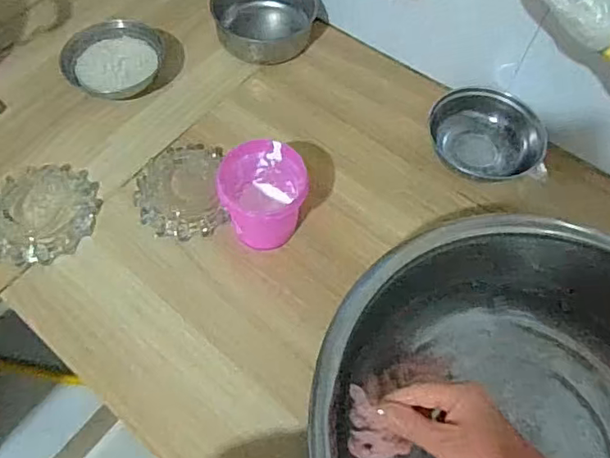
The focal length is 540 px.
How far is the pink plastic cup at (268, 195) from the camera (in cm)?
60.5
